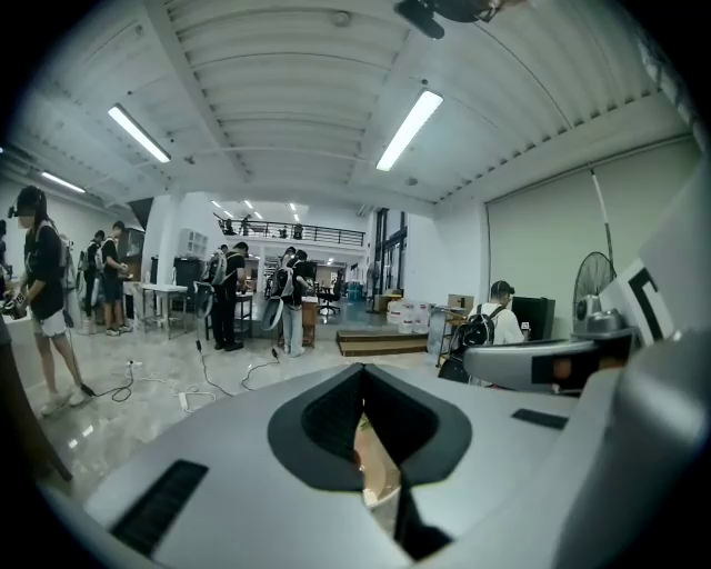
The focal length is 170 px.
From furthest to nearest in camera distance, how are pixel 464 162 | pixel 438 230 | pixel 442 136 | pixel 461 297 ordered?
pixel 438 230
pixel 461 297
pixel 464 162
pixel 442 136

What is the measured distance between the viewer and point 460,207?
2555mm

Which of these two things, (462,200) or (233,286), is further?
(462,200)

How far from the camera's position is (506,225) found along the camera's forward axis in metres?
1.967

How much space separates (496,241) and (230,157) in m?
4.133

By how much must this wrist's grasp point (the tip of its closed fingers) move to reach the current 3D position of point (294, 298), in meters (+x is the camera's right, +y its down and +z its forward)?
(-0.840, 0.154, 2.033)

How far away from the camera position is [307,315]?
7.899 feet

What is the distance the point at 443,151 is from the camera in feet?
5.601

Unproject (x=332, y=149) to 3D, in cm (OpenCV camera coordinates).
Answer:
(-33.3, -179.5, 189.0)

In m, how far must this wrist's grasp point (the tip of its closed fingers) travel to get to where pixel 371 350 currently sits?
2.437

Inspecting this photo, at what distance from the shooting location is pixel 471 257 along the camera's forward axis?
2.389 meters

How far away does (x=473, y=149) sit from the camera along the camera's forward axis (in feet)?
5.014

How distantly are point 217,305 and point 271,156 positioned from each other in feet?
7.289

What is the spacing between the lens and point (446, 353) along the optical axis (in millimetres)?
1989

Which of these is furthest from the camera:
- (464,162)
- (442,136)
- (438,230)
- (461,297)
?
(438,230)

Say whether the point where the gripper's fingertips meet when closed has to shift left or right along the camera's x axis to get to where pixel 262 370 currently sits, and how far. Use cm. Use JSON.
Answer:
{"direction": "left", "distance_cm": 105.7}

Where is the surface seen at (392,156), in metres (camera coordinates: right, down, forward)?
(0.396, -1.429, 1.602)

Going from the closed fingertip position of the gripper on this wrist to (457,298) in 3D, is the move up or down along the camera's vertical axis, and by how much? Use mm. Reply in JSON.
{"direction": "down", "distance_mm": 210}

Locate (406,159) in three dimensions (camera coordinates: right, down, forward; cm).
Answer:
(68.1, -173.6, 199.3)

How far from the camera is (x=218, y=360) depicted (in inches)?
61.29

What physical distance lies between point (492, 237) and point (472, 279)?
2.533 feet

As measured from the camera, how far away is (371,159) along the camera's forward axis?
2.023 m

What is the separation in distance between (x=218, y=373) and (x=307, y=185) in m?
2.996

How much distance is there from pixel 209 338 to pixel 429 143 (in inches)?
163.05

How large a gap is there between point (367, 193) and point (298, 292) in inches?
83.70

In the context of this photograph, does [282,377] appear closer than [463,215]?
Yes
